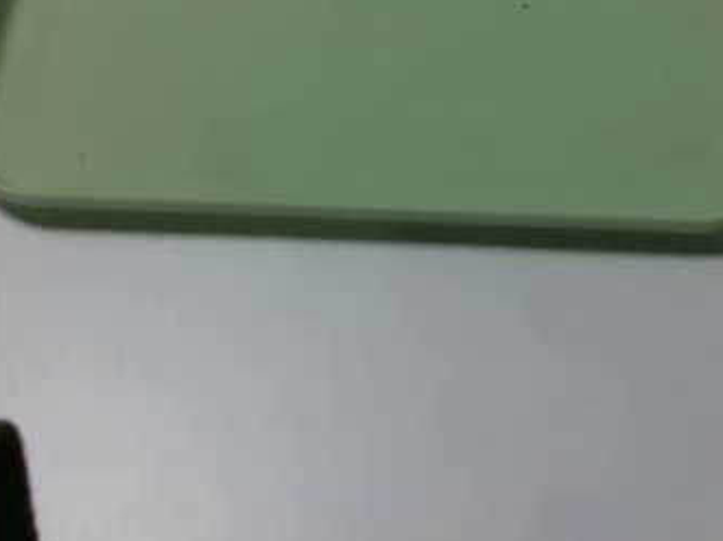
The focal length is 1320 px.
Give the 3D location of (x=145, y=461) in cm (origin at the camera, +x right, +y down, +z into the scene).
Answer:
(-5.7, 5.0, 36.5)

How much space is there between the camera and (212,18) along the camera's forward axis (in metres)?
0.43

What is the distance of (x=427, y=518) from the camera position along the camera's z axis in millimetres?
352

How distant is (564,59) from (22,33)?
0.570 ft

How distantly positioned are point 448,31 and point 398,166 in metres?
0.05

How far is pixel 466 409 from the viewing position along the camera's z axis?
36.5 cm

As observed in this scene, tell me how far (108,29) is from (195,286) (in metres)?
0.10

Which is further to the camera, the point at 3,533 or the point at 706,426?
the point at 706,426

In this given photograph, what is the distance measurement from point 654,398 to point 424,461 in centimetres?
6.5

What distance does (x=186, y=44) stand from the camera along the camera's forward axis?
426 mm

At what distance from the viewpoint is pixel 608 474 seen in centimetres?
35.3

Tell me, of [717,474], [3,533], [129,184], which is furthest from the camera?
[129,184]

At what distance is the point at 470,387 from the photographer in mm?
367

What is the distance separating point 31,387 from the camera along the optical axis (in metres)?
0.38

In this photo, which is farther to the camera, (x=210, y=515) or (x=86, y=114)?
(x=86, y=114)

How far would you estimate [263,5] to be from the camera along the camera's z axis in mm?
431

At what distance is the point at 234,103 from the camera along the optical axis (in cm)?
41.4

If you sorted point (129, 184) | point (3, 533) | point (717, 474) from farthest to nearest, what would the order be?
point (129, 184)
point (717, 474)
point (3, 533)

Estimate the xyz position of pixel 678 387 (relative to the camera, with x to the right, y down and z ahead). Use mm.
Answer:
(87, 32, 363)

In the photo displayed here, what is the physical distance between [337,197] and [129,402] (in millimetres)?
83

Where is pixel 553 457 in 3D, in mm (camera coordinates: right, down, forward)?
(51, 50, 357)

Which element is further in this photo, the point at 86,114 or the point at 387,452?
the point at 86,114

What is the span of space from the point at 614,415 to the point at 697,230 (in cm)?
6.0
